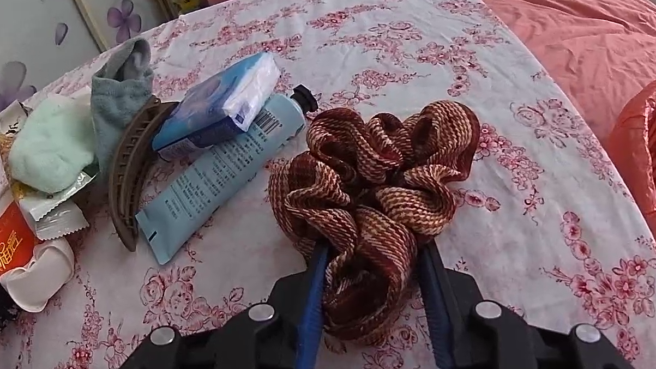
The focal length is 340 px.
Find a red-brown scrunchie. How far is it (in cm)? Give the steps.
Pixel: (368, 187)
Edge pixels: (290, 160), (431, 238)
Size in the image = √((431 - 290)² + (238 - 160)²) = 161 px
True size ≈ 5.7 cm
Distance from the camera = focal length × true size / size in the image = 340 × 5.7 / 161 = 12.0 cm
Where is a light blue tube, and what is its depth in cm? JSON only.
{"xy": [183, 207], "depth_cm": 14.0}
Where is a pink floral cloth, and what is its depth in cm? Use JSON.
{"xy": [549, 232], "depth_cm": 12.5}
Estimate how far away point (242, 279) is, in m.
0.127
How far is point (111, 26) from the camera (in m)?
1.191
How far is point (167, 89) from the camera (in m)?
0.231
